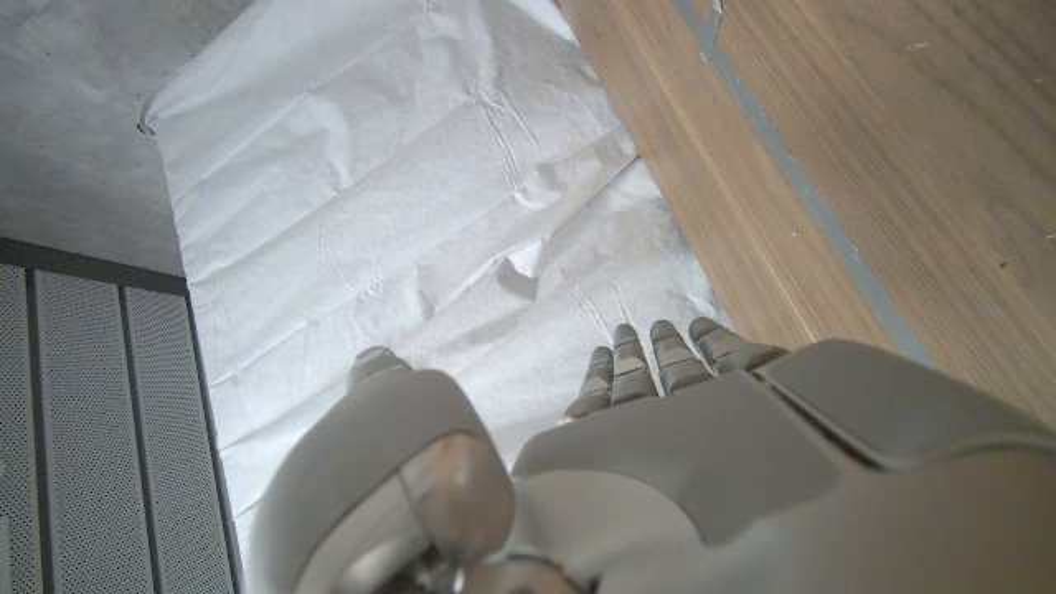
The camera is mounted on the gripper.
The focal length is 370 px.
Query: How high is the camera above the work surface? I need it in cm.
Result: The camera is at 16.1 centimeters.
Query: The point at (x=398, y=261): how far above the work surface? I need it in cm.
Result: Its height is 43.1 centimeters.
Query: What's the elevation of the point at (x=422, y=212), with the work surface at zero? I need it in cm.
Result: It's 35.6 centimeters up.
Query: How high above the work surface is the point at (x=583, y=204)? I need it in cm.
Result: Its height is 10.5 centimeters.
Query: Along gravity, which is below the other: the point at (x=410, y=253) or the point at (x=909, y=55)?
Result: It's the point at (x=909, y=55).
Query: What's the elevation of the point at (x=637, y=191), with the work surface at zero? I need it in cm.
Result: It's 2.4 centimeters up.
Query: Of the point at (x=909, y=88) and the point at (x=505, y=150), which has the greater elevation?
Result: The point at (x=505, y=150) is higher.
